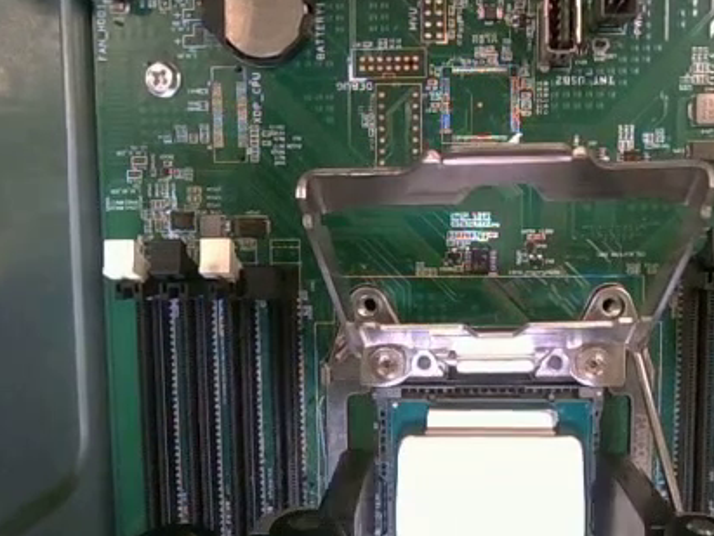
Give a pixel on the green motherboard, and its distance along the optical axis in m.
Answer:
(464, 96), 0.152 m

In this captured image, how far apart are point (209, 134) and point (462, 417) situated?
0.09 metres

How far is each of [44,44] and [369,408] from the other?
0.345 feet

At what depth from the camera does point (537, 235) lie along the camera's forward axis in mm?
152

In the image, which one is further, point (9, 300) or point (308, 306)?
point (308, 306)

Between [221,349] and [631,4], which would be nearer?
[631,4]

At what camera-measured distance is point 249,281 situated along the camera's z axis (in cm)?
14.3

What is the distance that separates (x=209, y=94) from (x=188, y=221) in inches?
1.15

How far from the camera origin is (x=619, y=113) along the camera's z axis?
5.80 inches

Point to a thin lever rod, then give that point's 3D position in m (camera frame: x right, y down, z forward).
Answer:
[659, 439], at (0.069, 0.039, 0.149)

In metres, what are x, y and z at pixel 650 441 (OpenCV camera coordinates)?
(0.067, 0.040, 0.150)

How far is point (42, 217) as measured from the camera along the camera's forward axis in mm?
149

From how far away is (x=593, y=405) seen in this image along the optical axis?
14.7 centimetres

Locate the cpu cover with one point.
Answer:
(509, 181)

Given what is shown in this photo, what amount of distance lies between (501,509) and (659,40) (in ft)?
0.36

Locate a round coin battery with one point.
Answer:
[259,11]

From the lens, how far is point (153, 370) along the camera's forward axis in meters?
0.16

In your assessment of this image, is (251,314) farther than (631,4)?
Yes

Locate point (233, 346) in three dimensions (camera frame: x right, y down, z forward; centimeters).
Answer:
(-2.8, 1.8, 16.0)

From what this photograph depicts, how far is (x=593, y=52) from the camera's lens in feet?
0.48

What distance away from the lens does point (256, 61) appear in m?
0.15
